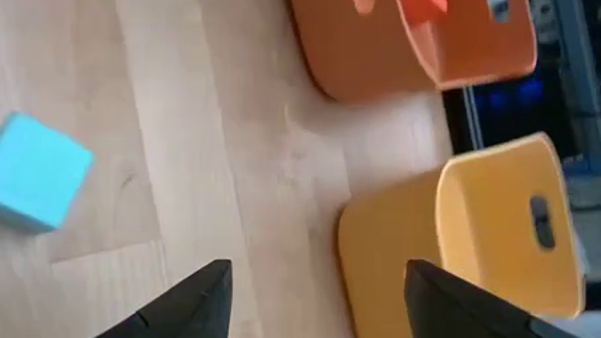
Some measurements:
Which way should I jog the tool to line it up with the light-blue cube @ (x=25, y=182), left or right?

left

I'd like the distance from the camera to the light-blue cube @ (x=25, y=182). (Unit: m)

0.138

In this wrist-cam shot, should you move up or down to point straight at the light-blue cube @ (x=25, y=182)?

up

